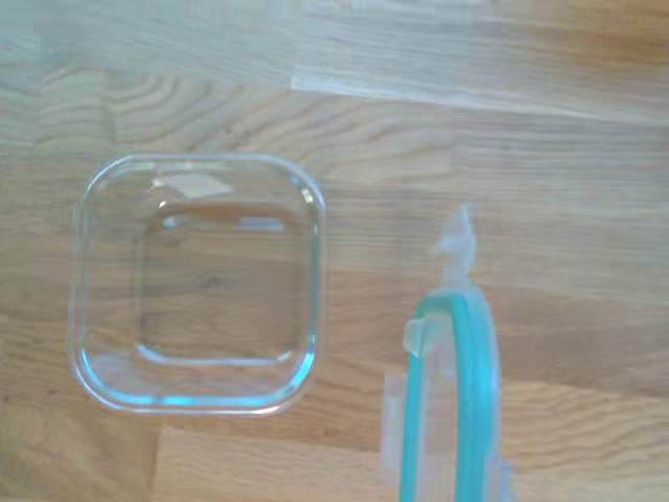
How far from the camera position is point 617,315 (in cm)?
36.0

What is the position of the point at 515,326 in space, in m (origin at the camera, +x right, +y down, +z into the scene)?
(0.099, 0.041, 0.362)

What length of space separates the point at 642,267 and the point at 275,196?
0.216m

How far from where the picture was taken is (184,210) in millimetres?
373

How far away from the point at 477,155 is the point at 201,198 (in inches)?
6.50

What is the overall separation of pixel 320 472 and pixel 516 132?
0.228 metres

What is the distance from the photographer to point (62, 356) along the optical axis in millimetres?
371

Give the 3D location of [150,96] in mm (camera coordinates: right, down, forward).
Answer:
(-116, -95, 379)

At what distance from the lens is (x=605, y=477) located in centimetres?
35.5

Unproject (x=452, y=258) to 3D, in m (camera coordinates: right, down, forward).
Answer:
(0.063, 0.002, 0.366)

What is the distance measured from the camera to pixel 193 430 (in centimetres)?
36.5

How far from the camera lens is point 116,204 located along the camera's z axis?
1.232 feet

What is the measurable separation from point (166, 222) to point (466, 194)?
178 millimetres

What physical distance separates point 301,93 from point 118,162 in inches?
4.60

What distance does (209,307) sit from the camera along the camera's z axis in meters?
0.369

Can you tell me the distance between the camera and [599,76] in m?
0.369

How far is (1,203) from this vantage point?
378mm

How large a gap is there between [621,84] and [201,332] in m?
0.285
